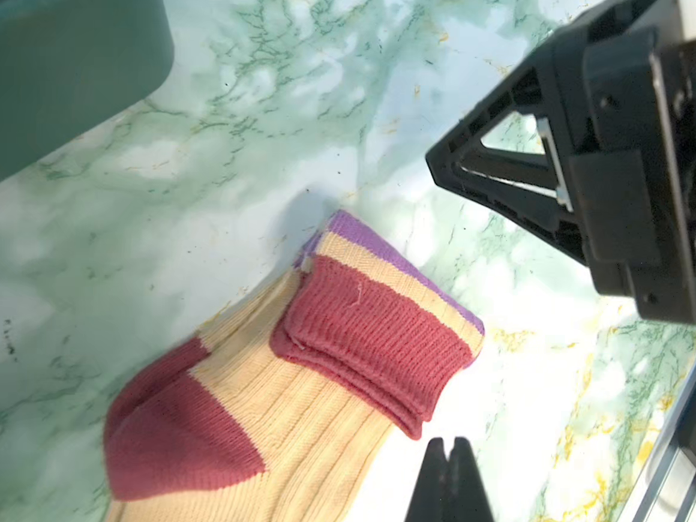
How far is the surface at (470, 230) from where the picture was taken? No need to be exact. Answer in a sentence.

In this image, the depth of the surface at (470, 230) is roughly 22 cm.

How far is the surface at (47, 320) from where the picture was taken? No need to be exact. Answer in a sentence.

In this image, the depth of the surface at (47, 320) is roughly 19 cm.

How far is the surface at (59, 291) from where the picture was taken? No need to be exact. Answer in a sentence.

In this image, the depth of the surface at (59, 291) is roughly 19 cm.

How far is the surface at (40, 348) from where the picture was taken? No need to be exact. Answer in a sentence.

In this image, the depth of the surface at (40, 348) is roughly 19 cm.

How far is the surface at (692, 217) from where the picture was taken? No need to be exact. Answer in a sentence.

In this image, the depth of the surface at (692, 217) is roughly 7 cm.

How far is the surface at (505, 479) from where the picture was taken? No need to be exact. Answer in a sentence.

In this image, the depth of the surface at (505, 479) is roughly 21 cm.

